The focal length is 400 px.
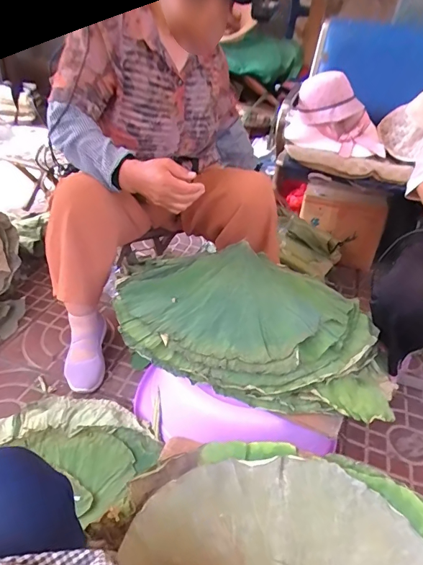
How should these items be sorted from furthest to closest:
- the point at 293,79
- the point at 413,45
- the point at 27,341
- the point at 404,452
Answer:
the point at 293,79 > the point at 413,45 > the point at 27,341 > the point at 404,452

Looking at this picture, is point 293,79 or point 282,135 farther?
point 293,79

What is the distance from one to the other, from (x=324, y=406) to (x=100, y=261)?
61.6 cm

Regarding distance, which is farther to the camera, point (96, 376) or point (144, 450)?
point (96, 376)

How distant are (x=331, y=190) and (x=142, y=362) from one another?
3.086ft

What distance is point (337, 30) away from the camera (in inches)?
64.46

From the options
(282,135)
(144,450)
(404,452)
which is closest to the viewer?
(144,450)

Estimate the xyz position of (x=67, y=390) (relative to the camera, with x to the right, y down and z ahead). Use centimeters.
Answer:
(-36.1, 27.3, 101.2)

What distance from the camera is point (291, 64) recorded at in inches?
79.41

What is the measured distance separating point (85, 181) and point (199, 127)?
396 millimetres

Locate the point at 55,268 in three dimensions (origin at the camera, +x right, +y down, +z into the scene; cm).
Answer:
(-35.7, -3.2, 91.8)

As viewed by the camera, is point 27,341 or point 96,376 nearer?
point 96,376

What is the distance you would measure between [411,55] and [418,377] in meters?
1.349

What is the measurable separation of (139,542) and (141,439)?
1.323 ft

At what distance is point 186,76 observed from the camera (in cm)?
104.2

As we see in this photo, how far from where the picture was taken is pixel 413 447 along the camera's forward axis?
976 millimetres

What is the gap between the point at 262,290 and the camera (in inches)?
35.17

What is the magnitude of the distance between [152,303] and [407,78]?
5.184 ft

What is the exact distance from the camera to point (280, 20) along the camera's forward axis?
87.34 inches

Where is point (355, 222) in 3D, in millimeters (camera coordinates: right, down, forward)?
(540, -226, 1514)

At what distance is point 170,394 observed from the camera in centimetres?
86.5

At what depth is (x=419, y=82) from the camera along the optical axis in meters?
1.727

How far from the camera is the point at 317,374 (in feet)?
2.487
